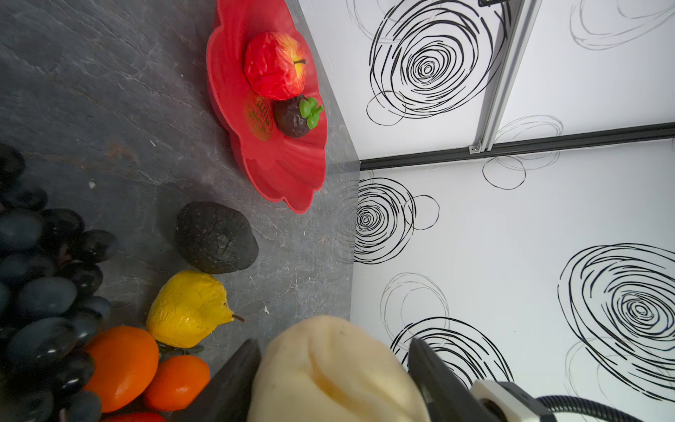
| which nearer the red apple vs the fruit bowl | The red apple. |
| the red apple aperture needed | 2.8 in. |
